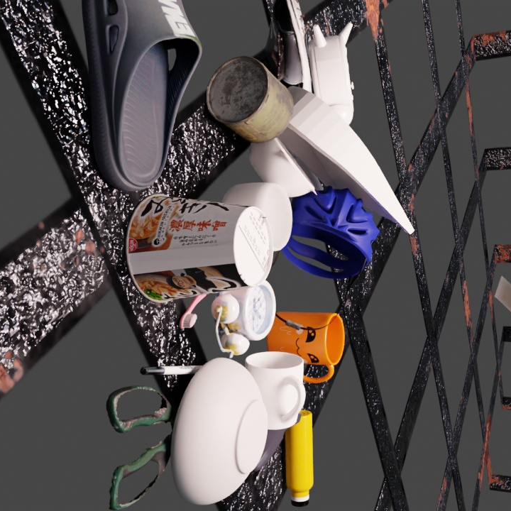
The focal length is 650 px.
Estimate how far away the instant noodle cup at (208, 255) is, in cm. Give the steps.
Edge pixels: (125, 246), (272, 246)
True span ≈ 16.2 cm
Apparent span = 272 − 125 = 147 px
Distance from the camera = focal length × true span / apparent span = 650 × 16.2 / 147 = 71.6 cm
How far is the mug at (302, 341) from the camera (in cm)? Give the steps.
Edge pixels: (266, 346), (344, 346)
True span ≈ 11.9 cm
Apparent span = 344 − 266 = 78 px
Distance from the camera = focal length × true span / apparent span = 650 × 11.9 / 78 = 99.2 cm
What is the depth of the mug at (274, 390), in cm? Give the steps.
Edge pixels: (275, 351), (275, 430)
True span ≈ 10.8 cm
Apparent span = 430 − 351 = 79 px
Distance from the camera = focal length × true span / apparent span = 650 × 10.8 / 79 = 88.9 cm
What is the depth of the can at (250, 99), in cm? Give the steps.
Edge pixels: (213, 75), (287, 125)
True span ≈ 11.6 cm
Apparent span = √((287 − 213)² + (125 − 75)²) = 89 px
Distance from the camera = focal length × true span / apparent span = 650 × 11.6 / 89 = 84.7 cm
